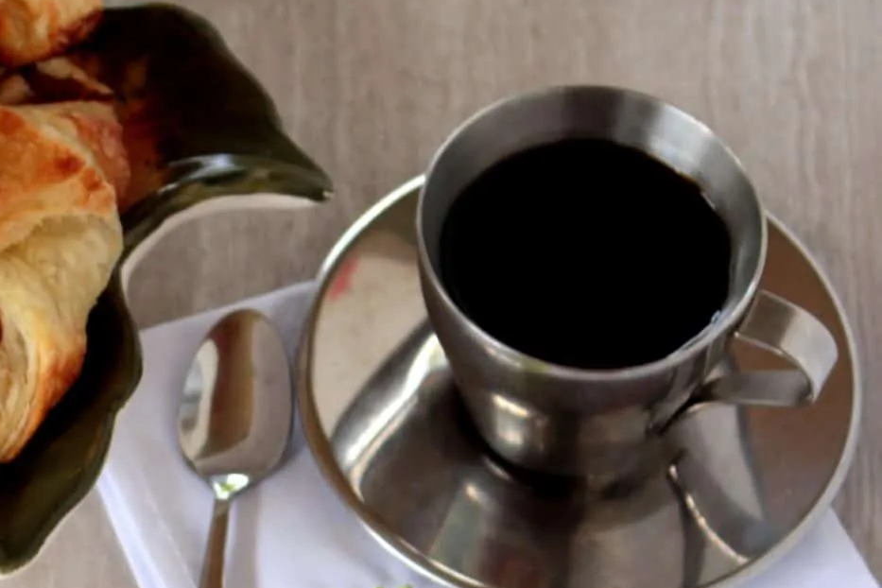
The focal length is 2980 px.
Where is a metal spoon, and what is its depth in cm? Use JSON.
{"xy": [229, 464], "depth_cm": 62.6}
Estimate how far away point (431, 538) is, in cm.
62.0
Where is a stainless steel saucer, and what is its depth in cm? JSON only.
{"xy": [536, 519], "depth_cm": 62.2}
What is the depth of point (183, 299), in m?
0.66
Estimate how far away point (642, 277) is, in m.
0.59
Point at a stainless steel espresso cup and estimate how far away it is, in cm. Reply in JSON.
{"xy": [633, 393], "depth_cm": 57.9}
